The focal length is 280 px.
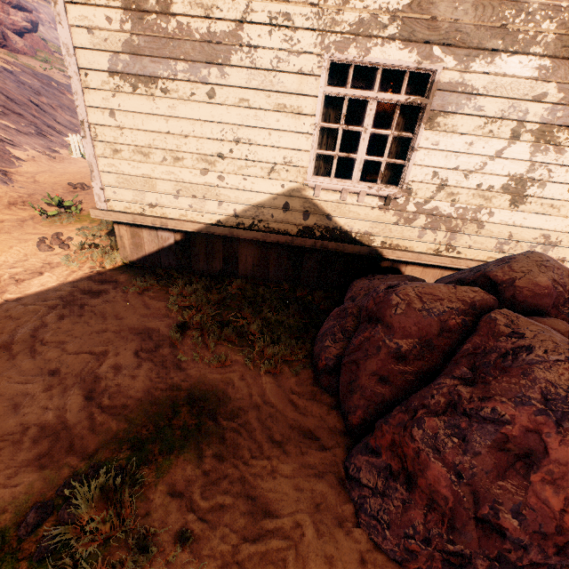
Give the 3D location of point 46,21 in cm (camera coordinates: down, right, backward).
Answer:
(-3044, -2756, -3297)

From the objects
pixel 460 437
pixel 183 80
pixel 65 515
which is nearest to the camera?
pixel 460 437

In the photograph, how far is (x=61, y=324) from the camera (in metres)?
3.77

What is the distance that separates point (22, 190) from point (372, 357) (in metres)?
10.1

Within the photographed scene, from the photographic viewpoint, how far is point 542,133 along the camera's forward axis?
11.8ft

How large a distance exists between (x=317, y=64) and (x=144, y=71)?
88.1 inches

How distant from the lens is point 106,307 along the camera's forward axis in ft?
13.7

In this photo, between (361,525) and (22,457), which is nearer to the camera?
(361,525)

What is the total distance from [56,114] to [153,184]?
57.5ft

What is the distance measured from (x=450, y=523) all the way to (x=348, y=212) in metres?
3.63

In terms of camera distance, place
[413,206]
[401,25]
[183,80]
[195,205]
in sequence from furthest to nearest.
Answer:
[195,205] > [413,206] > [183,80] > [401,25]

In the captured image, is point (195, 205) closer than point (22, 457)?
No

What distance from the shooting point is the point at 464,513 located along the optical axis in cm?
183

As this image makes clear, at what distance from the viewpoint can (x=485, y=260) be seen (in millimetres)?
4484

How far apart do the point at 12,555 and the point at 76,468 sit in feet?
1.82

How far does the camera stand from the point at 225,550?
6.54ft

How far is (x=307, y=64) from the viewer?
3496mm

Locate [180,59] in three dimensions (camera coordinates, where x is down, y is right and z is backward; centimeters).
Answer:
(-285, -132, -359)

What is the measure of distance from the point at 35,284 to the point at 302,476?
4.81 meters

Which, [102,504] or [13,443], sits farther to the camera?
[13,443]

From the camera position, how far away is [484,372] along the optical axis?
77.6 inches

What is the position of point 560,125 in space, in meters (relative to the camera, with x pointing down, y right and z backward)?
(-1.98, 3.45, -3.55)

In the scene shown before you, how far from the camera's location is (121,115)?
13.1ft
